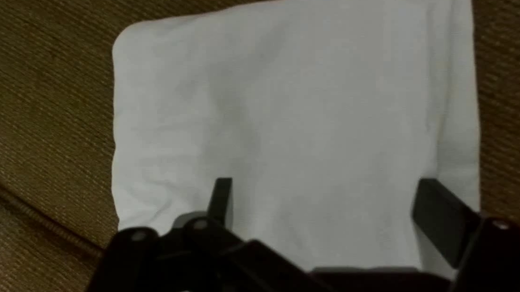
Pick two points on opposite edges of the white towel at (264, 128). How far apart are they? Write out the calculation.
True size ≈ 19.7 cm
Endpoints: (114, 131), (478, 125)
Size in pixels = √((478 - 114)² + (131 - 125)²) = 364 px
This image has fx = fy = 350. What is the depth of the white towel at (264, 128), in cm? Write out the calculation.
Distance = focal length × true size / size in pixels = 350 × 19.7 / 364 = 18.9 cm
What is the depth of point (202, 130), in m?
0.20
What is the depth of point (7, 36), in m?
0.26
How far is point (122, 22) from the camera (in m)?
0.23
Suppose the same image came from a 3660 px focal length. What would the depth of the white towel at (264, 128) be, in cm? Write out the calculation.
Distance = focal length × true size / size in pixels = 3660 × 19.7 / 364 = 198.1 cm
